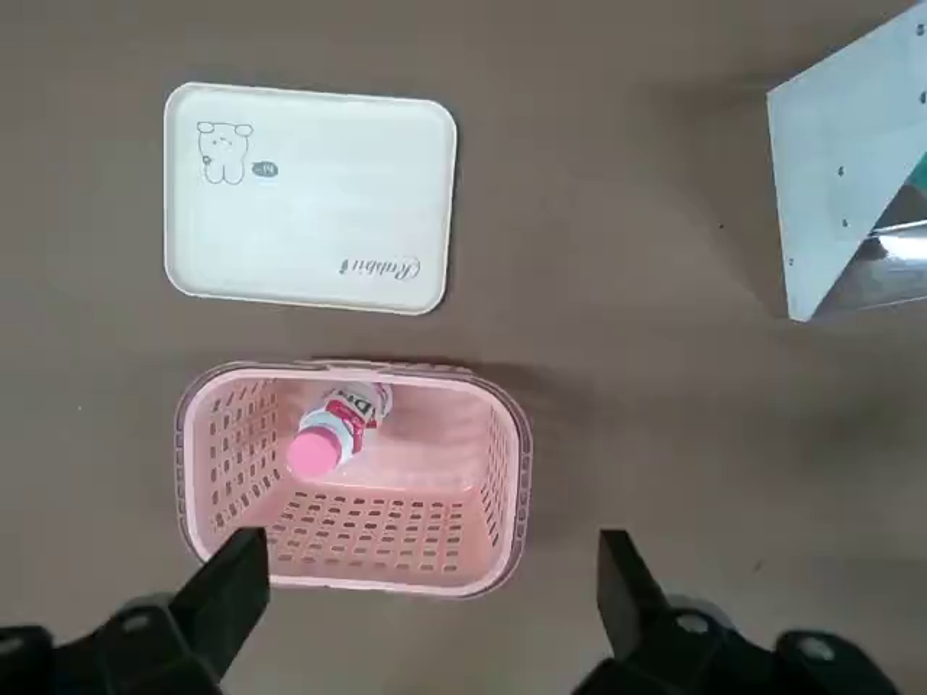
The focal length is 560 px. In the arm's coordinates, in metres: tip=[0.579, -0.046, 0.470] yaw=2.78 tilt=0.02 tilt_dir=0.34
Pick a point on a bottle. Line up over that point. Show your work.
Bottle: at (329, 437)
Where the gripper would land: (472, 341)
Offset right in the image ~ -0.108 m
Offset up in the image ~ -0.053 m
Image right, in the arm's axes = (cos(yaw), sin(yaw)) = (cos(2.78), sin(2.78)) = (-0.935, 0.354)
Image up, in the arm's axes = (-sin(yaw), cos(yaw)) = (-0.354, -0.935)
Move = offset right * image right + offset up * image up = -0.108 * (-0.935, 0.354) + (-0.053) * (-0.354, -0.935) = (0.120, 0.011) m
Target = tip + move = (0.579, -0.046) + (0.120, 0.011) = (0.699, -0.035) m
Distance to move = sqrt(0.120**2 + 0.011**2) = 0.121 m
Lined up to begin with (within 0.02 m)? 0.121 >= 0.02, so no
